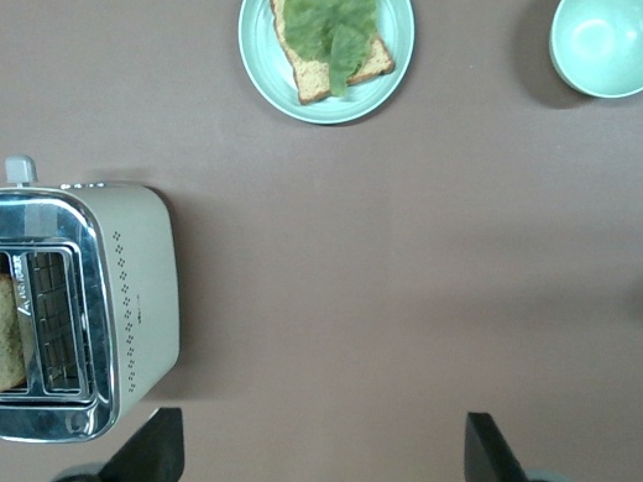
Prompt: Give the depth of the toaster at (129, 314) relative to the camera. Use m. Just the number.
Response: 0.497

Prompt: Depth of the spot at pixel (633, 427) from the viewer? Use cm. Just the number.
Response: 59.9

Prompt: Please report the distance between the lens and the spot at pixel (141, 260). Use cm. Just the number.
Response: 52.4

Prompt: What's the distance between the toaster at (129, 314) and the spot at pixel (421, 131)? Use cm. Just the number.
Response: 38.5

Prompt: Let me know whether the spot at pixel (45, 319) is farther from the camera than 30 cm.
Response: yes

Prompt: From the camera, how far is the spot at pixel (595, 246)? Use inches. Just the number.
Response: 22.5

